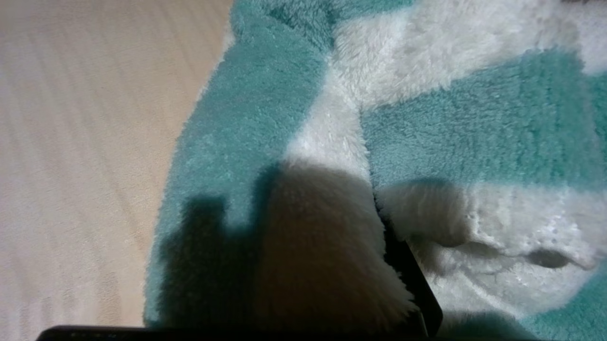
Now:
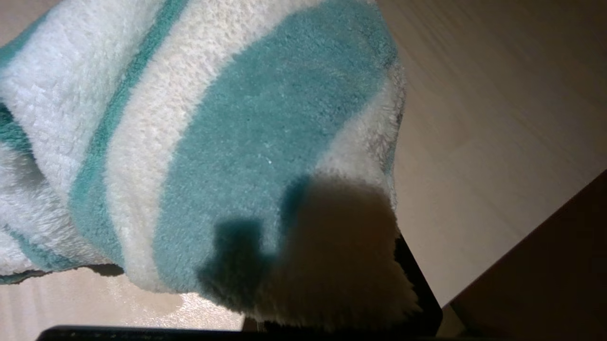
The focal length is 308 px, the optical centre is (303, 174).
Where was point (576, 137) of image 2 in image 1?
out of view
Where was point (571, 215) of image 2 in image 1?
out of view
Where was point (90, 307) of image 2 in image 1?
out of view
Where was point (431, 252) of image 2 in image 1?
out of view
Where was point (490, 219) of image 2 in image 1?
out of view
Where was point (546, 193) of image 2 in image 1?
out of view
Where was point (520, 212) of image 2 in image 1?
out of view
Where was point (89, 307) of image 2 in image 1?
out of view
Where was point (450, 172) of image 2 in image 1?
out of view
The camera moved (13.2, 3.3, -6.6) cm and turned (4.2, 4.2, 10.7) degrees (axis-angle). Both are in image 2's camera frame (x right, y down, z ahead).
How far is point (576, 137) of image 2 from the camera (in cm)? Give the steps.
In image 1: out of view, so can't triangulate
Depth ≈ 22.4 cm
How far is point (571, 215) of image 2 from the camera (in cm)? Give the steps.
In image 1: out of view, so can't triangulate
Depth ≈ 20.0 cm
